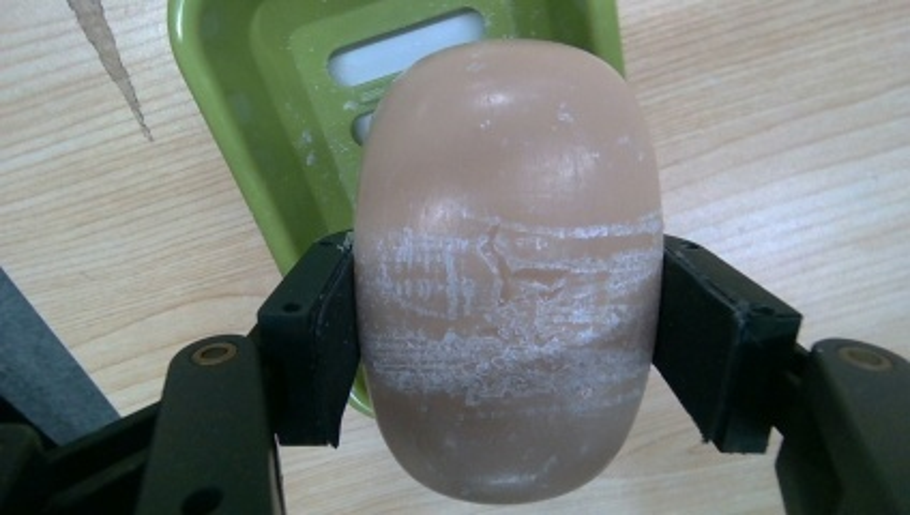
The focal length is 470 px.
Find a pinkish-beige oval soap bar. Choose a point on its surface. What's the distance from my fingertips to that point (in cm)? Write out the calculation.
Where the fingertips would meet: pixel (494, 288), depth: about 11.4 cm
Pinkish-beige oval soap bar: pixel (509, 228), depth: about 6.7 cm
Forward = object depth - fingertip depth = 6.7 - 11.4 = -4.7 cm
Right of the fingertips: about -0.2 cm
Down from the fingertips: about -1.2 cm
Total distance = sqrt(forward^2 + right^2 + down^2) = sqrt((-4.7)^2 + (-0.2)^2 + (-1.2)^2) = 4.9 cm
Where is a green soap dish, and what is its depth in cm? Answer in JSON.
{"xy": [288, 63], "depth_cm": 12.2}
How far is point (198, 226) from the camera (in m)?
0.15
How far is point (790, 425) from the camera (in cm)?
6.7
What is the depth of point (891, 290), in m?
0.16
